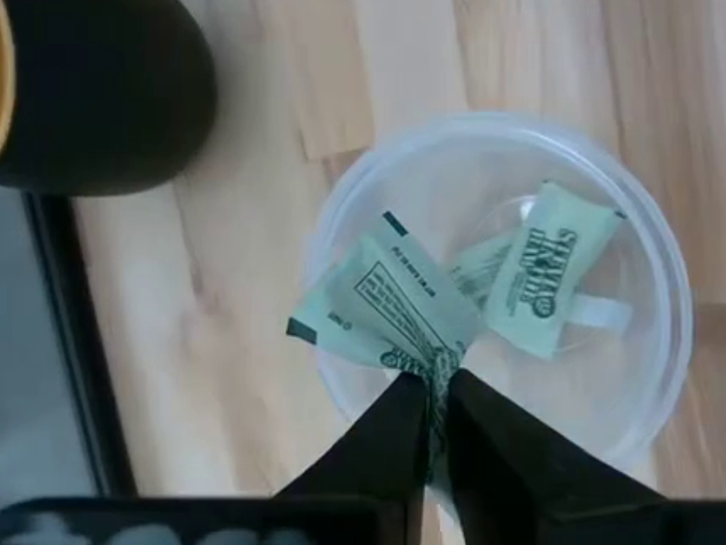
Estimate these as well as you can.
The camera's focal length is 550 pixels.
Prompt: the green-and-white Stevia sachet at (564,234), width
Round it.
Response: About 3 cm

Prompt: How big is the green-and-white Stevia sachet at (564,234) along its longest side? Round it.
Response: About 6 cm

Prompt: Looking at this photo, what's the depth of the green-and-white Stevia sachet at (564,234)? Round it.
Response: About 20 cm

